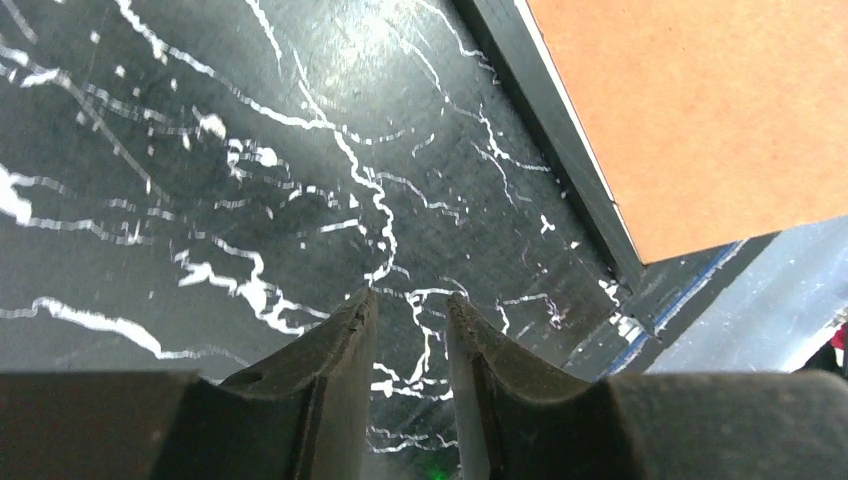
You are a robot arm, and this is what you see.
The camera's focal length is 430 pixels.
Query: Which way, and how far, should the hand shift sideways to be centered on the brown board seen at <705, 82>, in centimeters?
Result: 13.5 cm to the right
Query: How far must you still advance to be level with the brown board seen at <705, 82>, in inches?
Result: 4.0 in
